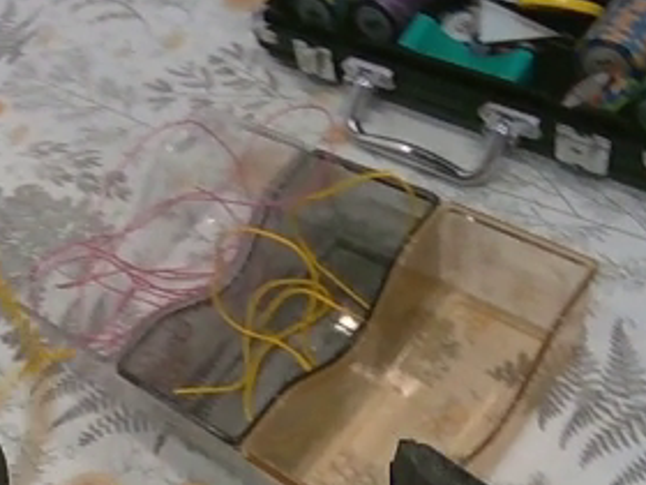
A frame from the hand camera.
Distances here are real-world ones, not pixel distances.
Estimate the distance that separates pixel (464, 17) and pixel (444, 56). 54 mm
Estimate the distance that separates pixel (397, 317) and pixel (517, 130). 133 mm
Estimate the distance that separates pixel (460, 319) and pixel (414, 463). 350 mm
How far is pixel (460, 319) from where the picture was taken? 482 mm
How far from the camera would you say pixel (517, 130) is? 521 mm
